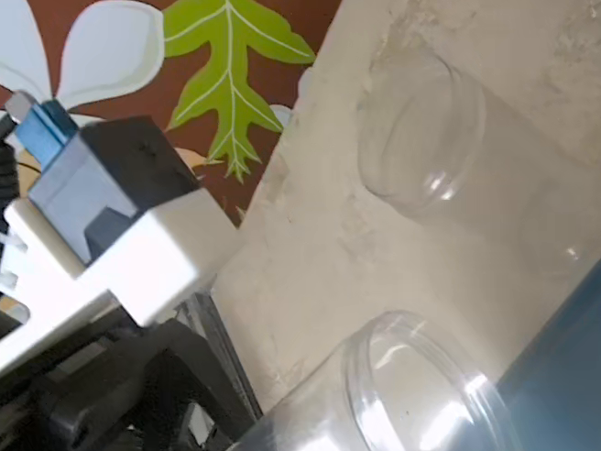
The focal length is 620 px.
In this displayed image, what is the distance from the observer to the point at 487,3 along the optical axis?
45.2cm

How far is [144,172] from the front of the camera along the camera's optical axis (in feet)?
0.589

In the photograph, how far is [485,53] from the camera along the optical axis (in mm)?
437

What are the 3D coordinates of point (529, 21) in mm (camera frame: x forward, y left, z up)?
(409, -150, 119)

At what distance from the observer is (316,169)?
0.591 m

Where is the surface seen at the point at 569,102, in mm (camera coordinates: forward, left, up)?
(358, -158, 65)

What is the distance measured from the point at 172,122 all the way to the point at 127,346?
479 mm

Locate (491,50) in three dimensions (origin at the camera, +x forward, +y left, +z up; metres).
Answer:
(0.433, -0.133, 0.108)

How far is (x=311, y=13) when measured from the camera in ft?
2.304

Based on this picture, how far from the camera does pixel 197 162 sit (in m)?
0.717

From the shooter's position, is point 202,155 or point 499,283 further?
point 202,155

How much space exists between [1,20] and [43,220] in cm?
48.9

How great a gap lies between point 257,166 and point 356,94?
0.205m

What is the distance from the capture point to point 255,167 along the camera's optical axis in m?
0.743

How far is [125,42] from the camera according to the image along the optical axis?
651 mm

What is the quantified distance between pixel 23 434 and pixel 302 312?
35.1 cm

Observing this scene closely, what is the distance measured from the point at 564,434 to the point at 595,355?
1.59 inches

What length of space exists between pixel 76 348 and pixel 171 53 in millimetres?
487

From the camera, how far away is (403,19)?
1.771 ft
